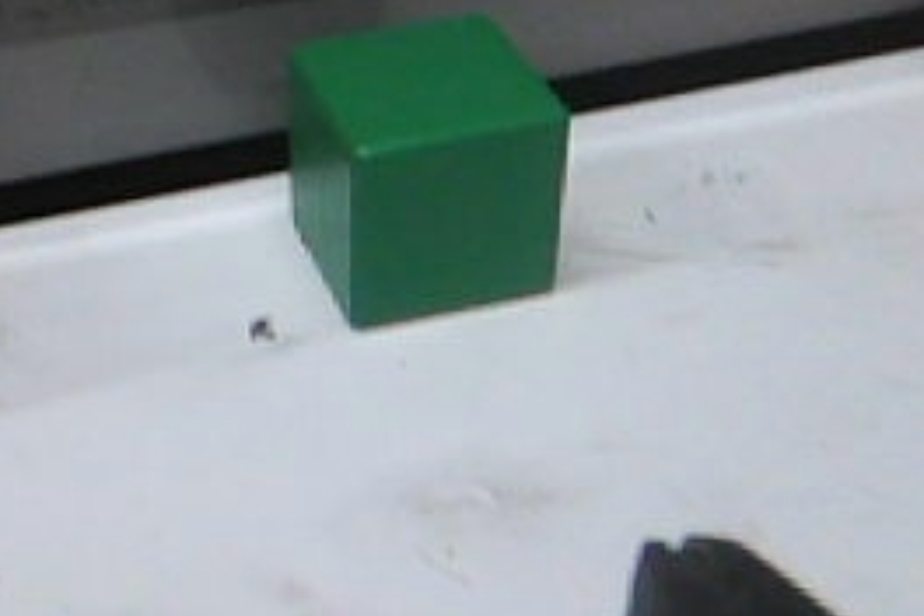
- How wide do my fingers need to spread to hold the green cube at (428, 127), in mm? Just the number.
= 63
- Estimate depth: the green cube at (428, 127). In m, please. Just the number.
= 0.357
